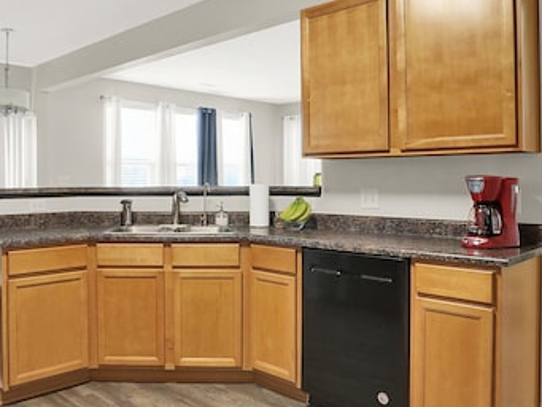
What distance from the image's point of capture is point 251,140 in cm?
1002

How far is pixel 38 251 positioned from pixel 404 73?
6.93ft

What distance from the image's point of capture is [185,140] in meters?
8.96

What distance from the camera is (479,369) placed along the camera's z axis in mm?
2343

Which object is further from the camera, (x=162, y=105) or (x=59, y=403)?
(x=162, y=105)

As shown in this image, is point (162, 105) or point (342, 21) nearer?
point (342, 21)

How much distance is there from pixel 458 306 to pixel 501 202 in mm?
529

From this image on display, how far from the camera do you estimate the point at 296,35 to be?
225 inches

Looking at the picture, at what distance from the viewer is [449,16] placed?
2.63m

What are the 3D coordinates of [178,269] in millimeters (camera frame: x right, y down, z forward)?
(-544, 384, 3180)

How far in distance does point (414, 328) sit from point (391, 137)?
0.94m

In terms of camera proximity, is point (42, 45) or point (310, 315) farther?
point (42, 45)

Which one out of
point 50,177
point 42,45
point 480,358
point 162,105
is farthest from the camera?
point 162,105

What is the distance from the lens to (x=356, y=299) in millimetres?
2671

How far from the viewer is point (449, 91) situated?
8.70 feet

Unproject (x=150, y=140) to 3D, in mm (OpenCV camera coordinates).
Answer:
(-1883, -976, 8352)

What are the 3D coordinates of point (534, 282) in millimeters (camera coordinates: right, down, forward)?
(1166, 350, 2640)

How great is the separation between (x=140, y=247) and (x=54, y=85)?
386cm

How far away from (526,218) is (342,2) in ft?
4.64

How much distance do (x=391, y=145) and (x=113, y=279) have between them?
1714 mm

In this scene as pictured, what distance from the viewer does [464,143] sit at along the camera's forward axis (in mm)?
2613

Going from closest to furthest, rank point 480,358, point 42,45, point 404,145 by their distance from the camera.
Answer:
point 480,358, point 404,145, point 42,45

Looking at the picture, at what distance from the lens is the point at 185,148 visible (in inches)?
353
